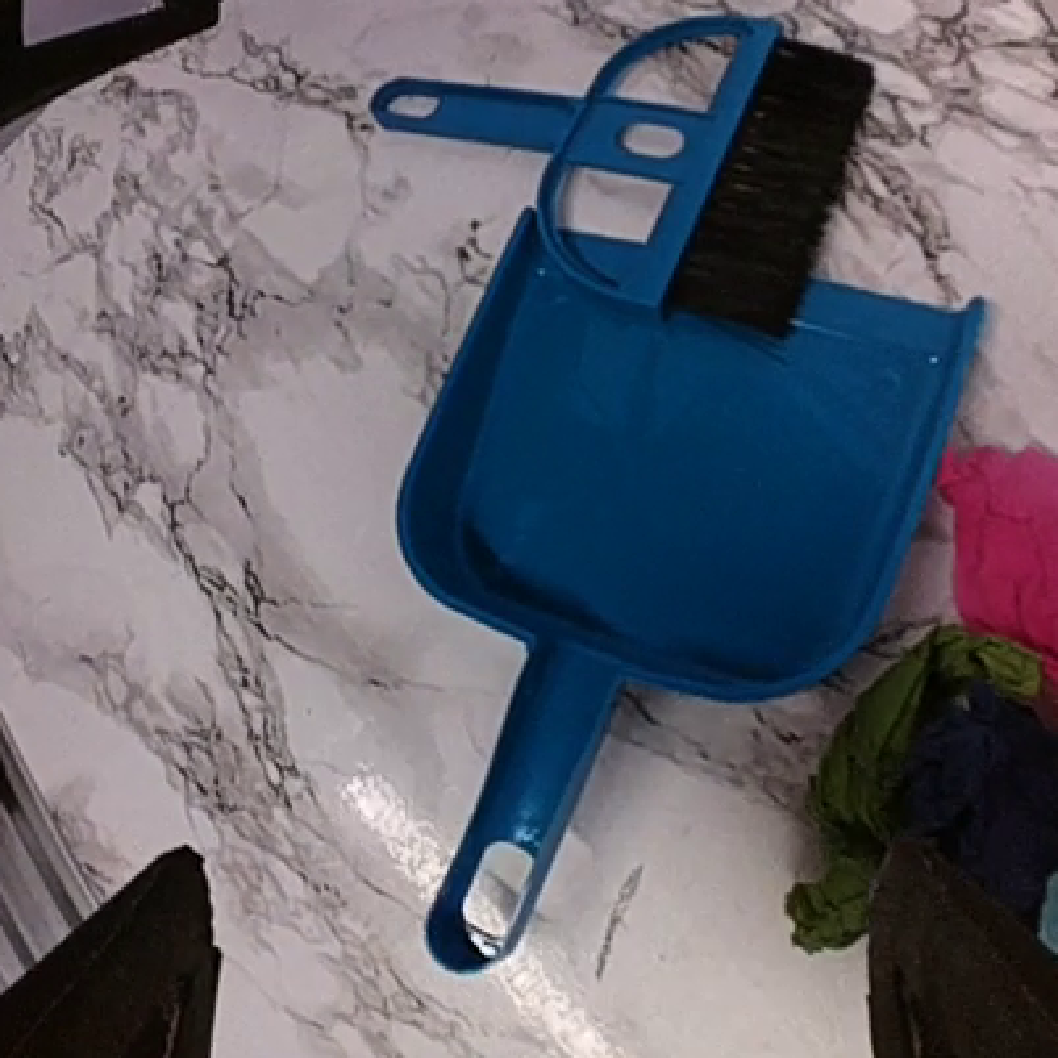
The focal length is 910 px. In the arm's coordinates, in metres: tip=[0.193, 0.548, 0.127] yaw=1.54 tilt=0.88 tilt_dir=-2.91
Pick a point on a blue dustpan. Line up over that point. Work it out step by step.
Blue dustpan: pixel (685, 488)
Going straight down, the gripper lands at: (685, 850)
Error right in the picture ≈ 0.005 m
Error up in the picture ≈ 0.086 m
Picture right, in the arm's axes = (cos(yaw), sin(yaw)) = (cos(1.54), sin(1.54)) = (0.031, 1.000)
Picture up, in the arm's axes = (-sin(yaw), cos(yaw)) = (-1.000, 0.031)
Move = error right * picture right + error up * picture up = 0.005 * (0.031, 1.000) + 0.086 * (-1.000, 0.031) = (-0.086, 0.008) m
Goal = tip + move = (0.193, 0.548) + (-0.086, 0.008) = (0.107, 0.556) m
Length of the move = sqrt((-0.086)^2 + 0.008^2) = 0.086 m
Lined up to begin with (within 0.02 m)? 0.086 >= 0.02, so no
